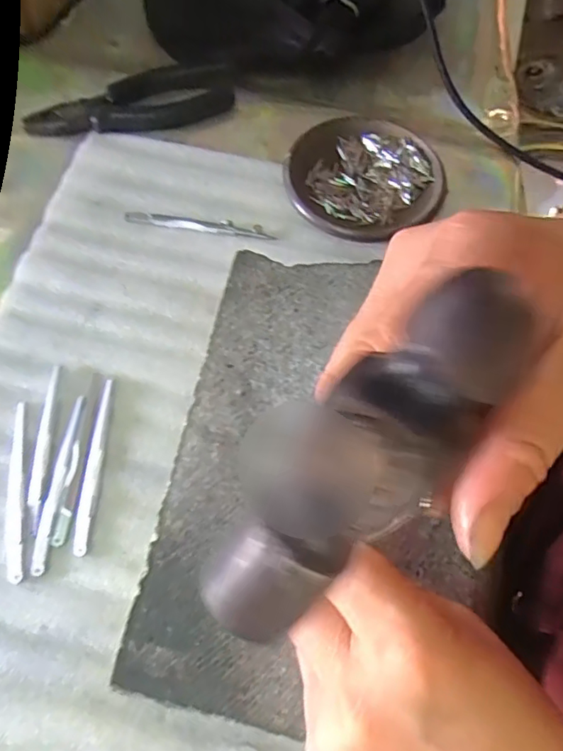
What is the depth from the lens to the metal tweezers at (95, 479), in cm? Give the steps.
Edge pixels: (112, 379), (77, 557)
Real span across the view ≈ 10.6 cm
Span in the image = √((112 − 77)² + (557 − 379)²) = 181 px
Focal length ≈ 550 px
Depth = focal length × real span ÷ span in the image = 550 × 10.6 ÷ 181 = 32.2 cm
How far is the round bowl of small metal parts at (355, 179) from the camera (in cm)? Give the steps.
Edge pixels: (284, 182), (447, 182)
Real span across the view ≈ 12.0 cm
Span in the image = 447 − 284 = 163 px
Depth = focal length × real span ÷ span in the image = 550 × 12.0 ÷ 163 = 40.5 cm
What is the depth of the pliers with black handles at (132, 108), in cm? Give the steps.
Edge pixels: (23, 119), (235, 95)
Real span across the view ≈ 16.6 cm
Span in the image = √((235 − 23)² + (119 − 95)²) = 213 px
Depth = focal length × real span ÷ span in the image = 550 × 16.6 ÷ 213 = 42.9 cm
